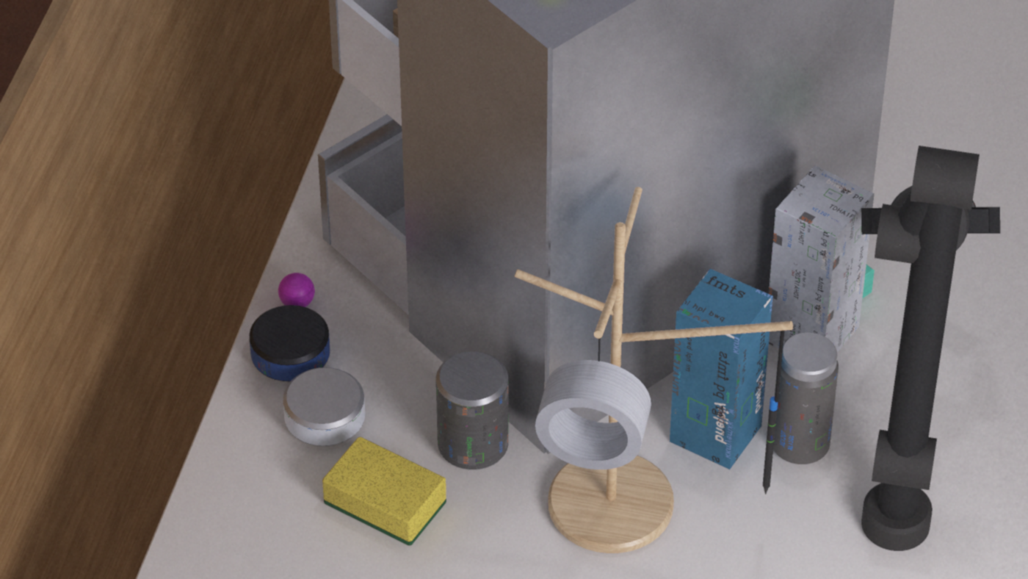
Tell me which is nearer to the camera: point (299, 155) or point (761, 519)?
point (761, 519)

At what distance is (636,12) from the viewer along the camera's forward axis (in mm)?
3062

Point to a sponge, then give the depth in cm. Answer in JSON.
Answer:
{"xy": [384, 491], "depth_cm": 335.0}

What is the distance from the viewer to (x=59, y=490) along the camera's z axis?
356.5cm

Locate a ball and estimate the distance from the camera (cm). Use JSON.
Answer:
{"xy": [296, 289], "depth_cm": 354.1}

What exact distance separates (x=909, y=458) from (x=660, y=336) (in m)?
0.292

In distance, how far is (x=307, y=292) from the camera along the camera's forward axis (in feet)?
11.633

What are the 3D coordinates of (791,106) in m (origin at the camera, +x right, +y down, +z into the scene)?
(0.282, -0.185, 3.352)

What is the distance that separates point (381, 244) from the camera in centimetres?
352.1

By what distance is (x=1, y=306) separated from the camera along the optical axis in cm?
325.8

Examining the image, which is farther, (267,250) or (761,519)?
(267,250)

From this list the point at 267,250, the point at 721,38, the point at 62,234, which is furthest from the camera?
the point at 267,250

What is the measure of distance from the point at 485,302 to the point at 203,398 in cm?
82.0

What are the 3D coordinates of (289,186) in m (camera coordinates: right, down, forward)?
(-0.294, -0.134, 4.327)

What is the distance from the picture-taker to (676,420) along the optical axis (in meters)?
3.412

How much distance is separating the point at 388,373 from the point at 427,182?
0.267 metres

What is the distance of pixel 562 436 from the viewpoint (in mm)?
3127

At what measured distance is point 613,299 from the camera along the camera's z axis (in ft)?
10.163

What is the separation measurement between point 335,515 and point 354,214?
35.0 centimetres
